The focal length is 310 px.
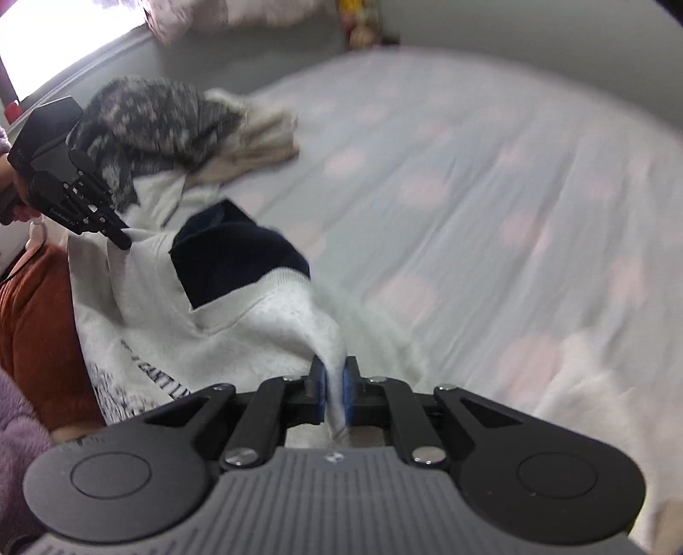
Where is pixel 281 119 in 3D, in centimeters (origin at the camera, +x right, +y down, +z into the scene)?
(-11.2, -36.0, 60.4)

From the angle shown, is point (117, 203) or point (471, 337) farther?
point (117, 203)

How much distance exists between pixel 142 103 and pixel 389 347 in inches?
23.12

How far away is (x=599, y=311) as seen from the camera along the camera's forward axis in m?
0.235

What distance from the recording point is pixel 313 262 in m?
0.347

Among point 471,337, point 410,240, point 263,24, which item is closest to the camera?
point 471,337

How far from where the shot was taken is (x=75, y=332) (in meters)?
0.266

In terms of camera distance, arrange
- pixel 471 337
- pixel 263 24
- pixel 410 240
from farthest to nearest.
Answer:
pixel 263 24 > pixel 410 240 > pixel 471 337

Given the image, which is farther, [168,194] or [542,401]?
[168,194]

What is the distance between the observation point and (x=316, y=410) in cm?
9.1

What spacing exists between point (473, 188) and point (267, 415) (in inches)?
15.76

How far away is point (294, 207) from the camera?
420mm

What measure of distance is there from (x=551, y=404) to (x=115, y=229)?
47.1 centimetres

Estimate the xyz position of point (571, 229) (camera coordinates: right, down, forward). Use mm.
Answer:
(289, -73, 305)

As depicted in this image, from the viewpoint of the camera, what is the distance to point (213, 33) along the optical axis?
115.6cm

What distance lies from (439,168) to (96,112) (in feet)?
2.083

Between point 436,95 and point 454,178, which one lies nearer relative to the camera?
point 454,178

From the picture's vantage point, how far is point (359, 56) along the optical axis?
1.036m

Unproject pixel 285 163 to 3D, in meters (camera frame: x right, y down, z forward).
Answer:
(-0.084, -0.214, 0.511)

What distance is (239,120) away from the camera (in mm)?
568

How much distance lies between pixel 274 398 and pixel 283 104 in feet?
2.737

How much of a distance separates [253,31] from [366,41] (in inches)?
30.37

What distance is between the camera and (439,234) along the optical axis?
338 millimetres
